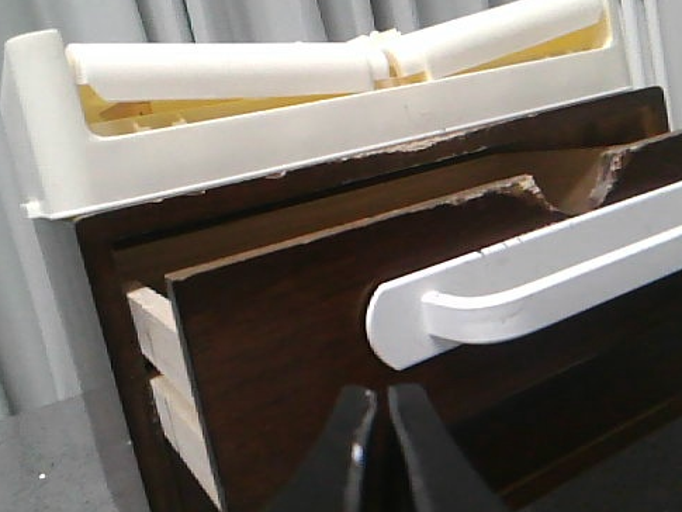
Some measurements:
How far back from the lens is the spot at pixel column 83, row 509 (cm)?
About 51.3 cm
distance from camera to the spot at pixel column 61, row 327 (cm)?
About 78.7 cm
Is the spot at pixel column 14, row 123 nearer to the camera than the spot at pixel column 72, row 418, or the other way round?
The spot at pixel column 14, row 123
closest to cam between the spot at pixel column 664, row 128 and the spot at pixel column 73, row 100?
The spot at pixel column 73, row 100
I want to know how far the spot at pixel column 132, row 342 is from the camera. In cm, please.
About 28.0 cm
